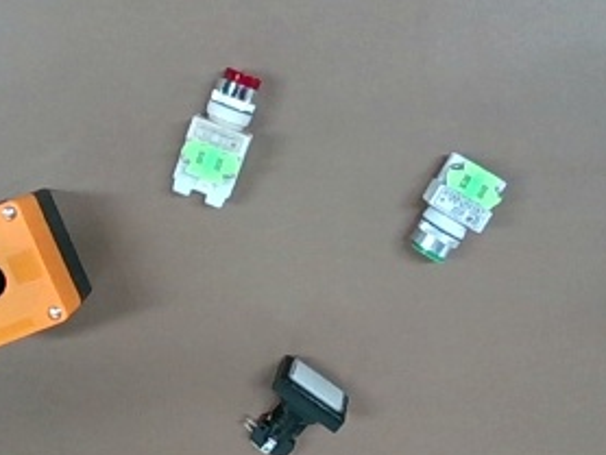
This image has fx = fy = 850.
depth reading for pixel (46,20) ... 51.7 centimetres.
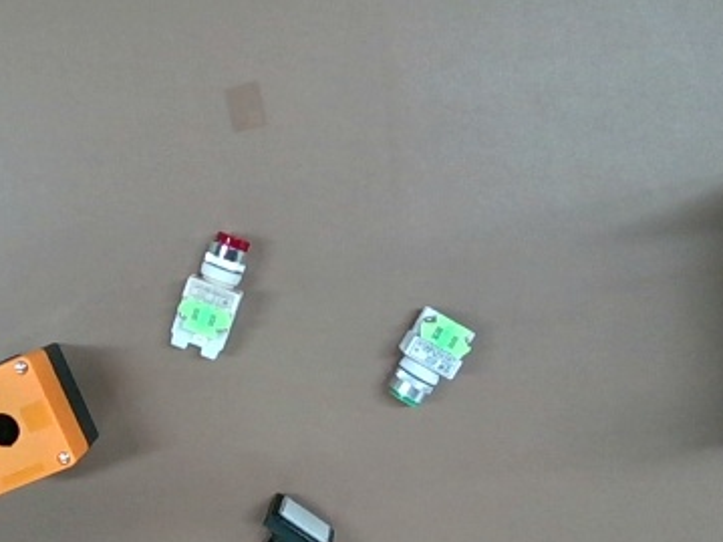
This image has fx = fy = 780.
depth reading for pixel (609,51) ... 54.7 centimetres.
